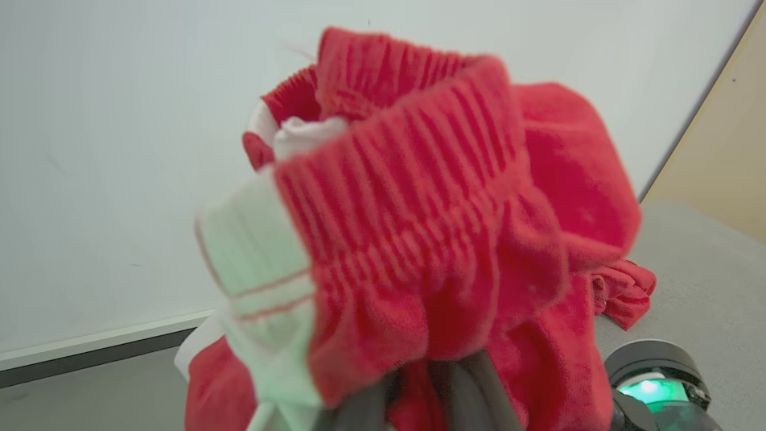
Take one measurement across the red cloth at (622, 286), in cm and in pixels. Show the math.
True size: about 7.6 cm
Edge pixels: (608, 315), (634, 264)
Apparent size = sqrt((634 - 608)^2 + (315 - 264)^2) = 57 px
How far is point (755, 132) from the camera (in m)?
1.098
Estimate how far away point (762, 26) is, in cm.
104.4
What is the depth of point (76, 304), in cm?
58.1
